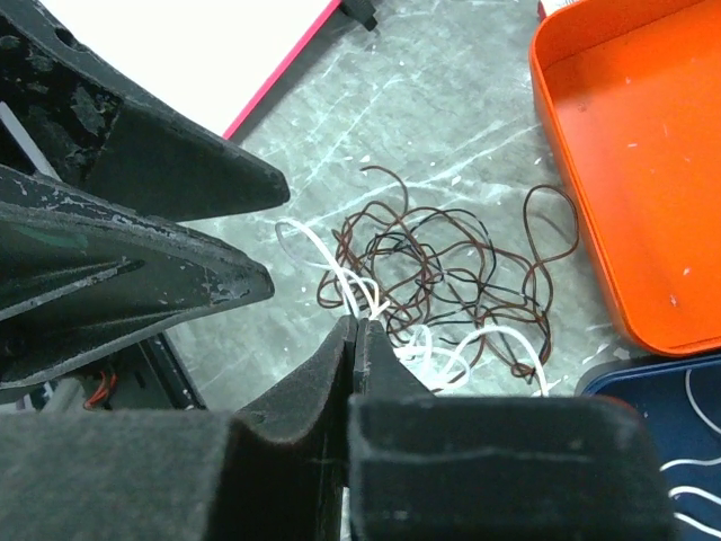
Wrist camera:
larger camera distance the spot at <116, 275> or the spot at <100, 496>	The spot at <116, 275>.
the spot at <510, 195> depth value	0.30 metres.
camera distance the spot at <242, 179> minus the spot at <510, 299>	-0.12 metres.
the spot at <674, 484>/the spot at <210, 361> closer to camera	The spot at <674, 484>.
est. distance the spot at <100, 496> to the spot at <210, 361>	0.37 metres.
